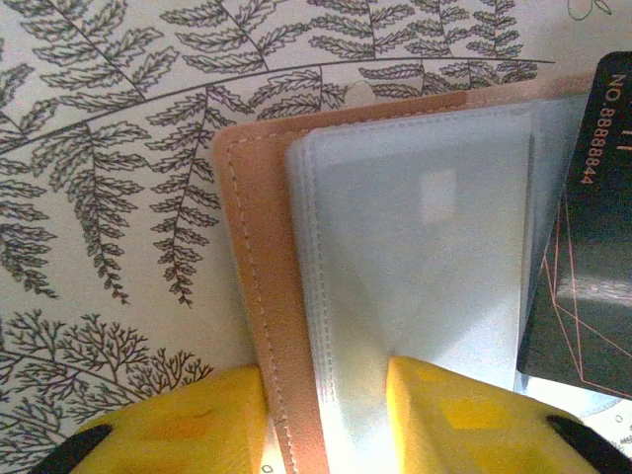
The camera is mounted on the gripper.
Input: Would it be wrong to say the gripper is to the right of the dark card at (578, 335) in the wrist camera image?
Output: Yes.
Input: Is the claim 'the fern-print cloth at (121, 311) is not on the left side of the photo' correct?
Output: No.
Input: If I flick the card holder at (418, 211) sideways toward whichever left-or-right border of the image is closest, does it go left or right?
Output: Right.
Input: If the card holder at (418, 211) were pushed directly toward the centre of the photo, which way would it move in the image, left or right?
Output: Left.
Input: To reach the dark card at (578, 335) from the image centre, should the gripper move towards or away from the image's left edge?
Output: Away from.
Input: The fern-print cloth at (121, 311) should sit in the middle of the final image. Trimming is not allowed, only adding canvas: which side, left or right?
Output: Left.
